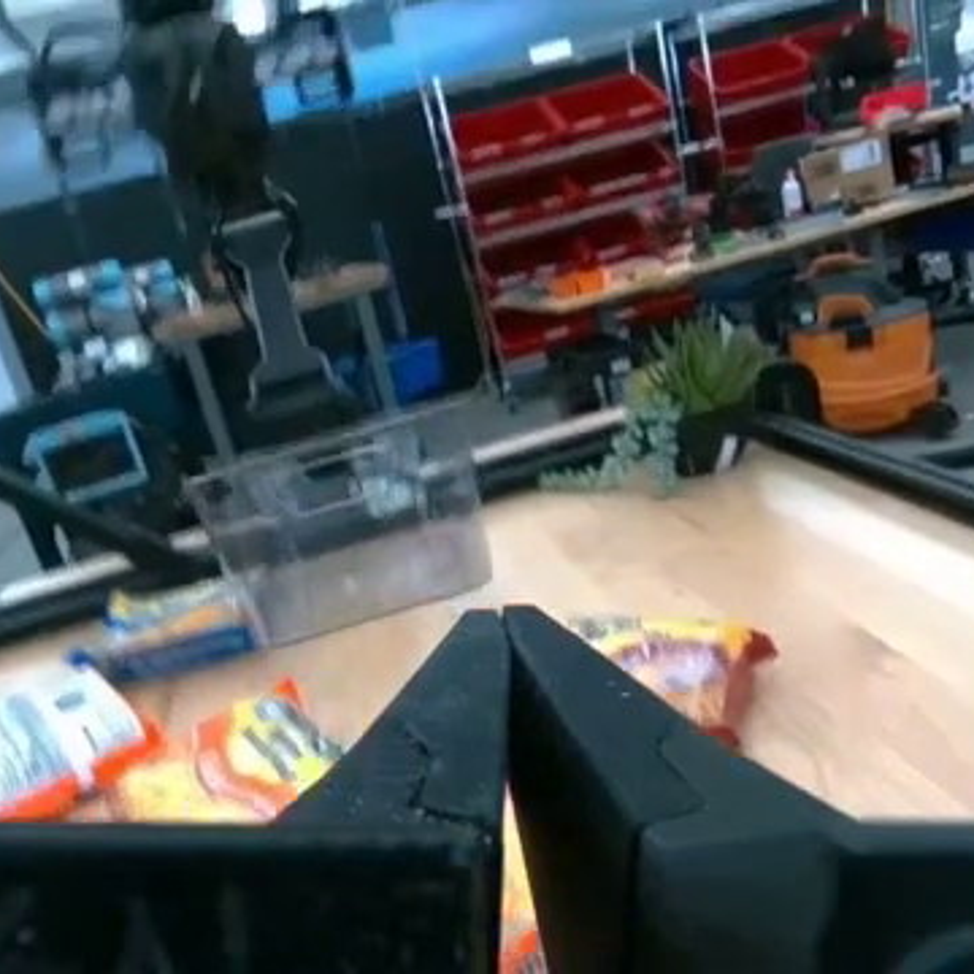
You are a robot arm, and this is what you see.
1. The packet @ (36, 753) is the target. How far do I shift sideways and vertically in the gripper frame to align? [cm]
Go 21.6cm left and 24.6cm down.
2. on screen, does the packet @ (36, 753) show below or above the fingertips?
In the photo, the packet @ (36, 753) is below the fingertips.
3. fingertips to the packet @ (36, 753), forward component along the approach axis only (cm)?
Around 30.1cm forward.
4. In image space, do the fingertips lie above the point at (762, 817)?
Yes.
